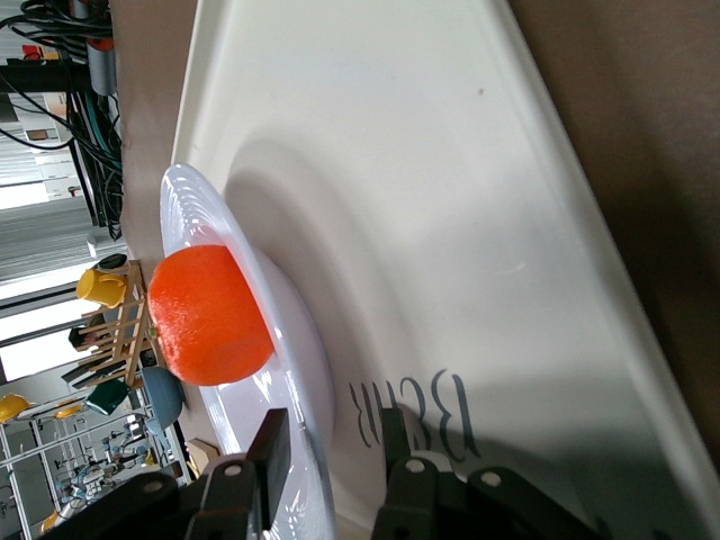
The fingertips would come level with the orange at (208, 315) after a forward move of 4cm.
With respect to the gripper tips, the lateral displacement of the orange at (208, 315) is 6cm to the left.
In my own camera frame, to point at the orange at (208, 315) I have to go up.
